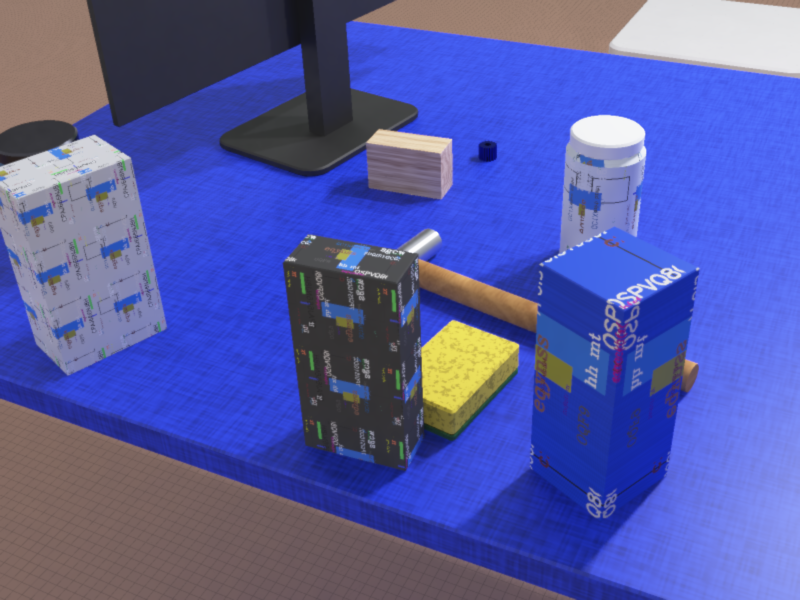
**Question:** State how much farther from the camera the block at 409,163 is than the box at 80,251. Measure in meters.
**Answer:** Around 0.266 m

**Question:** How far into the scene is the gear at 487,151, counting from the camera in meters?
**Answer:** Around 1.150 m

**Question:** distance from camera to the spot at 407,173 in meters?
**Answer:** Around 1.085 m

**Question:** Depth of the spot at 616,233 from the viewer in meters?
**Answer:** Around 0.662 m

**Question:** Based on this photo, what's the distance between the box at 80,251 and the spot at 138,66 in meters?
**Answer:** Around 0.257 m

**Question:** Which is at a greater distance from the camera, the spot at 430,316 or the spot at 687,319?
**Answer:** The spot at 430,316

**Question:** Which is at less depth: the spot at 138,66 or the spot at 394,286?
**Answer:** The spot at 394,286

